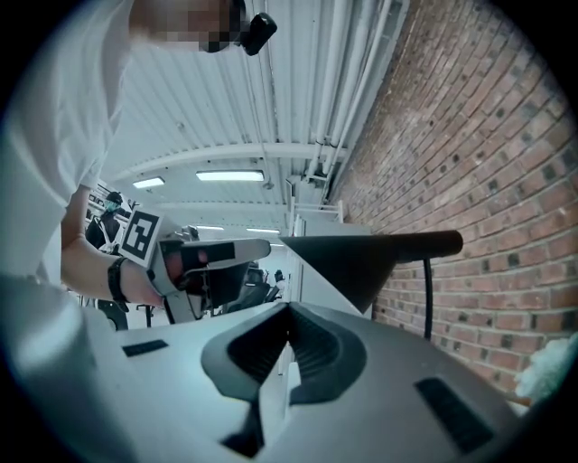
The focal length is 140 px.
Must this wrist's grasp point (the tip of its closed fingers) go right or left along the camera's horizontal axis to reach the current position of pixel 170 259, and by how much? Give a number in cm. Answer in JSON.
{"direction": "left", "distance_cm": 12.2}

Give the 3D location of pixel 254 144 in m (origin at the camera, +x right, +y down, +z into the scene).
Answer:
(-0.545, -1.301, 1.792)

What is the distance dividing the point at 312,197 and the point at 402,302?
2247 mm

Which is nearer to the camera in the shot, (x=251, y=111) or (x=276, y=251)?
(x=251, y=111)

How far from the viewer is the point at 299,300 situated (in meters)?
0.77

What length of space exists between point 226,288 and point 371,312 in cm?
97.1

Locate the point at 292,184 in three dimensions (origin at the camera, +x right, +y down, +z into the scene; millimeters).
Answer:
(21, -819, 2310)

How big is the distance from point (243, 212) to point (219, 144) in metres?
2.24

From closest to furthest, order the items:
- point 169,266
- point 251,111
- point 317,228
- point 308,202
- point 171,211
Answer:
point 169,266
point 317,228
point 251,111
point 308,202
point 171,211

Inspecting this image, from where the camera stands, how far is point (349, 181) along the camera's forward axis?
5.030ft

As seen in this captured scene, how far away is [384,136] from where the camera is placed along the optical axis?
0.78 m

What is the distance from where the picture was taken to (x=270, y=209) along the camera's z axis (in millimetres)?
3611

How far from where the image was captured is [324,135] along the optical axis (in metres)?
1.25

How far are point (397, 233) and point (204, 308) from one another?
0.94m

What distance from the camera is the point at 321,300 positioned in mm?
773

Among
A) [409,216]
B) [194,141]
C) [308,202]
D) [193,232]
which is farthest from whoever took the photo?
[308,202]

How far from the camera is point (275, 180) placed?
2665 millimetres

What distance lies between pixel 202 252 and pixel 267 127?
2016 mm

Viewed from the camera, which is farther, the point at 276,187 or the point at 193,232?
the point at 276,187

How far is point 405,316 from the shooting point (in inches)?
20.84

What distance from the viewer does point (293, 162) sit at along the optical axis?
7.164 ft

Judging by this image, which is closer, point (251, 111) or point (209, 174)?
point (251, 111)

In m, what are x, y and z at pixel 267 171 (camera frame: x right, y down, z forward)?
(-0.395, -1.032, 2.200)

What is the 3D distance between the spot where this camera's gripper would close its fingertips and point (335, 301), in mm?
817

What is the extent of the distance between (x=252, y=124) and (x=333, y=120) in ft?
3.45

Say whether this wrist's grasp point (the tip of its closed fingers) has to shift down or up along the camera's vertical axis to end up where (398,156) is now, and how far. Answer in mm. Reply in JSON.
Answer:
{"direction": "up", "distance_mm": 525}

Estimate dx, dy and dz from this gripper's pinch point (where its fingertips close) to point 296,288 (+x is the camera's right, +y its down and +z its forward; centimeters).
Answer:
(4.2, 29.3, 68.6)
